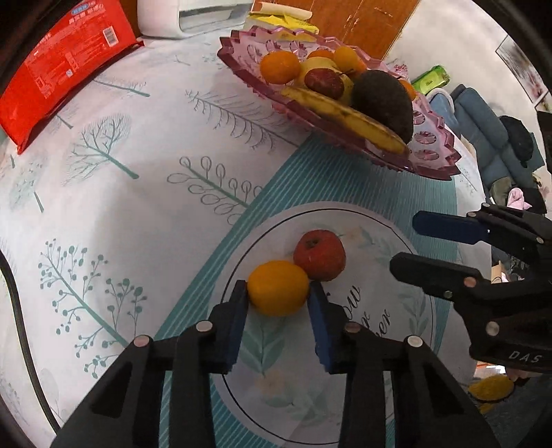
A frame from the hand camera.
Hey, which is nearer the camera, the spot at pixel <129, 152> or the round white plate at <310, 396>?
=> The round white plate at <310, 396>.
Which is further off, the spot at pixel <313, 160> or the red apple at <319, 255>?
=> The spot at pixel <313, 160>.
Guess how far the spot at pixel <348, 283> is from the lens. Roughly is fine.
=> Roughly 15 cm.
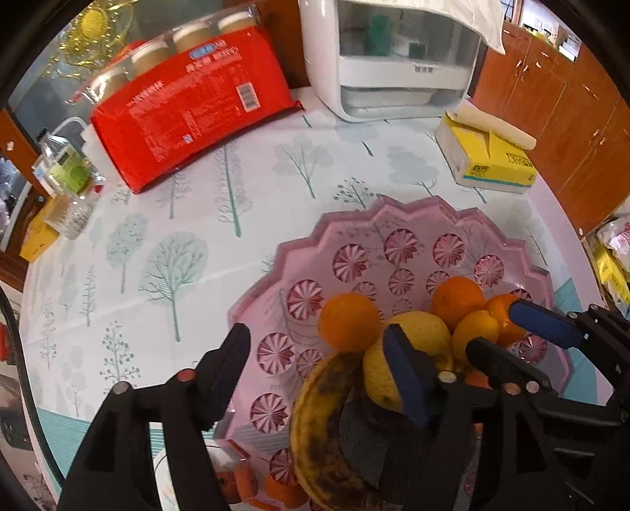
Hey, which is nearer the camera, the yellow pear at <417, 334> or the spot at pixel <368, 133>?
=> The yellow pear at <417, 334>.
Which is further off, the spot at pixel <139, 278> or the banana at <319, 425>?
=> The spot at pixel <139, 278>.
Guess how far the orange at <349, 321> is from the lens. Roughly is fine.
=> Roughly 15 cm.
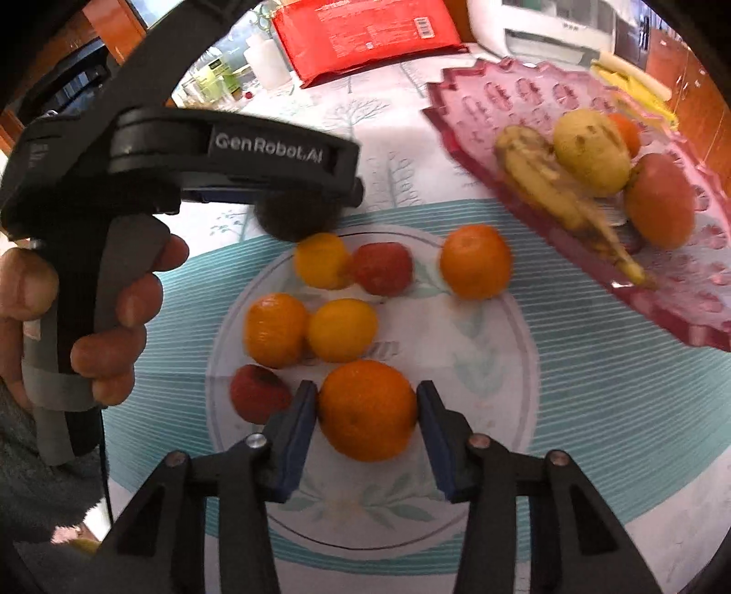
Hey, which is nearer the camera, the banana at <562, 192> or the white plate at <502, 379>?
=> The banana.
Which is further off, the spot at pixel <133, 285> or the spot at pixel <534, 484>?
=> The spot at pixel <133, 285>.
Guess how far the spot at pixel <485, 319> is from the lens. Roughly is fine.
=> Roughly 14 cm.
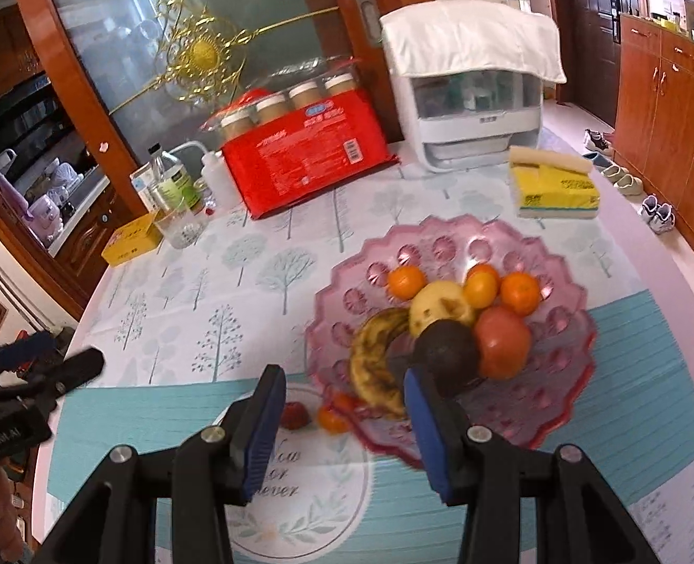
Hey, which is nearer the camera, the tree-print cloth at <238, 268> or the pink fruit bowl at <544, 400>?
=> The pink fruit bowl.
Which is further off, the banana at <375, 358> or the spot at pixel <382, 108>?
=> The spot at pixel <382, 108>.
Guess how far the spot at pixel <608, 386> is from the lens. Roughly is fine.
=> Roughly 24 cm.
